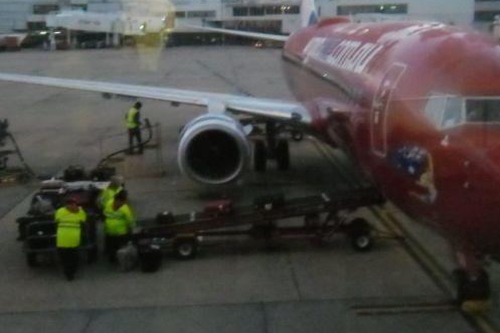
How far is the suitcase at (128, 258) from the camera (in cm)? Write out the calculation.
Edge pixels: (129, 241), (129, 270)
True span ≈ 38.2 cm
Span in the image = 270 − 241 = 29 px
Focal length ≈ 910 px
Distance = focal length × true span ÷ span in the image = 910 × 38.2 ÷ 29 = 1198.7 cm
